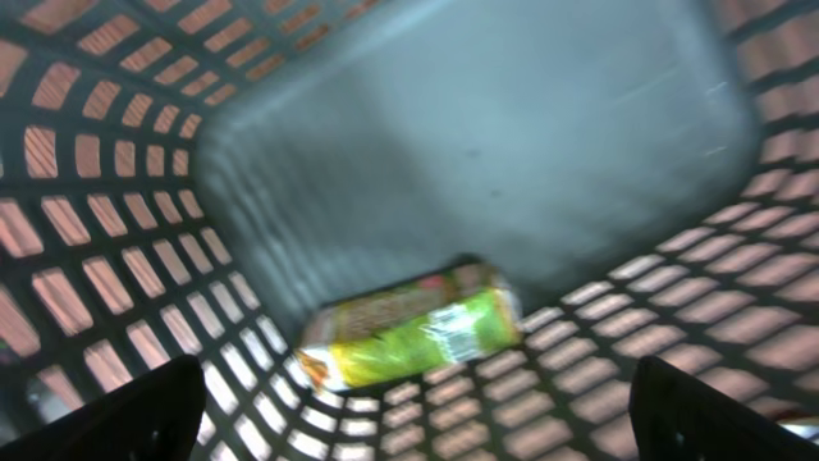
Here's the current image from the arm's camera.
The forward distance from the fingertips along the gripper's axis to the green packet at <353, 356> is 12.3 centimeters.
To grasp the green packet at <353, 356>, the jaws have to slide left.
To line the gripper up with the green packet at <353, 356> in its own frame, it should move 3.4 centimeters left and 10.7 centimeters down.
